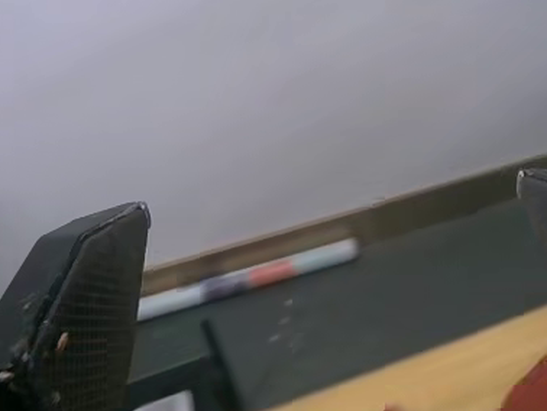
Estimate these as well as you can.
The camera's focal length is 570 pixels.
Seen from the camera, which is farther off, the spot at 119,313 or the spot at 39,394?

The spot at 119,313.

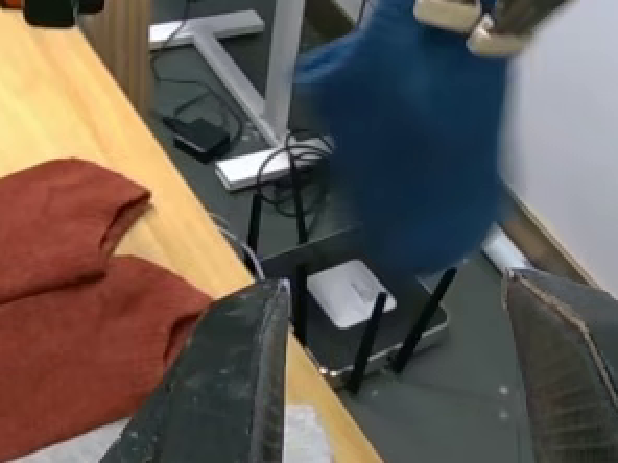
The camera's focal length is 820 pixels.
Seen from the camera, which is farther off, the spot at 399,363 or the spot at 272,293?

The spot at 399,363.

